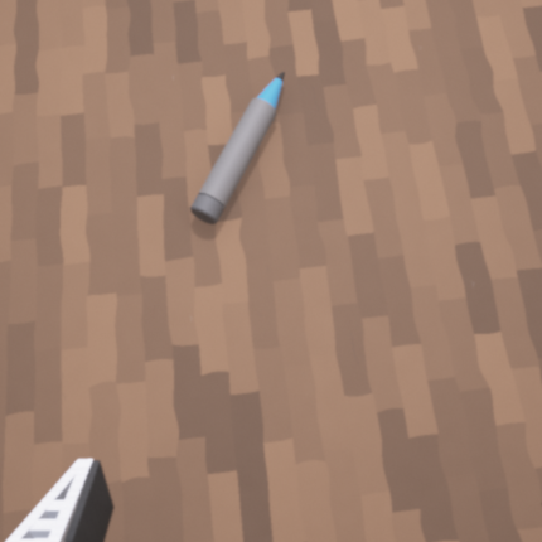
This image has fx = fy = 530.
The marker located at (237, 154): still ahead of the fingertips after they advance 500 millimeters in the direction they face? (Y/N) -> N
The surface at (28, 330) — how far ahead of the fingertips along the approach axis? Reply in plain English. -> 169 millimeters from the fingertips.
Do I correct left or right to get aligned with the marker located at (237, 154)? Reply in plain English. -> I'm going with left.
how far forward along the tool axis is the surface at (207, 67) relative to the finger tips
Reply in plain English. -> Around 300 millimeters to go.
Tell me the sideways offset of the surface at (207, 67) relative to the end effector. Reply in plain English. -> That's 57 millimeters left.
